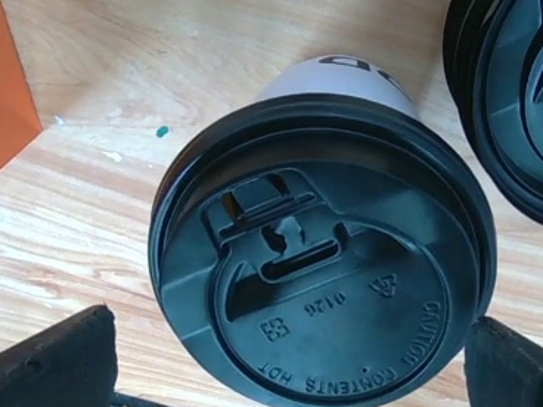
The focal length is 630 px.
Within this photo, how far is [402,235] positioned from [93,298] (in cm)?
21.9

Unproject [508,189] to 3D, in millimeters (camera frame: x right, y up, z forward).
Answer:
(70, 4, 183)

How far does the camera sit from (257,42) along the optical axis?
0.814ft

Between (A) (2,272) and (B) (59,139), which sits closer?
(B) (59,139)

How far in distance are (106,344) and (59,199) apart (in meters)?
0.162

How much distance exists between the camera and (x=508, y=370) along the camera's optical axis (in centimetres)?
10.9

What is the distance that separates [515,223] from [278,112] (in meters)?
0.167

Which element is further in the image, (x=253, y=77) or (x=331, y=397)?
(x=253, y=77)

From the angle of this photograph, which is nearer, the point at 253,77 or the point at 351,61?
the point at 351,61

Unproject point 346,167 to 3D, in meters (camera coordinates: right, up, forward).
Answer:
(0.016, 0.007, 0.130)

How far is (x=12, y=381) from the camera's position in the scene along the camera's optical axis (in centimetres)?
10.1

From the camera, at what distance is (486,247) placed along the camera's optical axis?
145 mm

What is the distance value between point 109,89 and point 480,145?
0.506 ft

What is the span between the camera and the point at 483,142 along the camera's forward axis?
0.588ft

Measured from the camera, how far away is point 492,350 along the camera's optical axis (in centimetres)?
11.9

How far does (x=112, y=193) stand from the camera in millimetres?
287

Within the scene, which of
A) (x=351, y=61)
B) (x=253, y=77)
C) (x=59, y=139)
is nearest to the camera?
(x=351, y=61)

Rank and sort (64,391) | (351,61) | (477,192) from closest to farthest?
1. (64,391)
2. (477,192)
3. (351,61)

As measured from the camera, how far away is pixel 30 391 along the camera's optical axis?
10.6 centimetres

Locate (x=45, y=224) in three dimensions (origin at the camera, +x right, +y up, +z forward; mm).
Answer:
(-103, -10, 298)

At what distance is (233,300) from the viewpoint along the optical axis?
0.144 meters

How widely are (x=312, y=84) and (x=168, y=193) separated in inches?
2.33

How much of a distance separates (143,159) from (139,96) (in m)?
0.028
